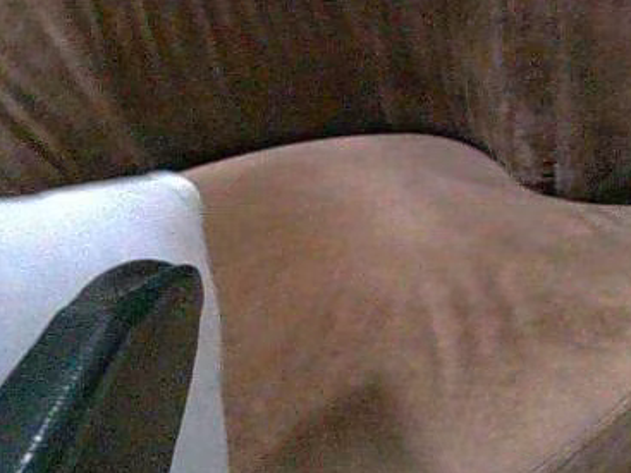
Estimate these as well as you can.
<question>what depth is pixel (358, 317) at
A rough figure will do.</question>
<answer>17 in.</answer>
<question>dist pixel (24, 379) to pixel (291, 4)? A rough figure will do.</question>
<answer>27 in.</answer>
<question>camera to pixel (535, 107) distance pls
A rough figure will do.</question>
<answer>18 in.</answer>
<question>Depth reading at pixel (24, 379)? A rough figure will do.</question>
<answer>3 in.</answer>
<question>Along the viewing direction, how far away is pixel (406, 269)? A rough figure will do.</question>
<answer>18 in.</answer>
<question>distance from pixel (406, 269) to pixel (535, 107)? A rough figure will do.</question>
<answer>6 in.</answer>
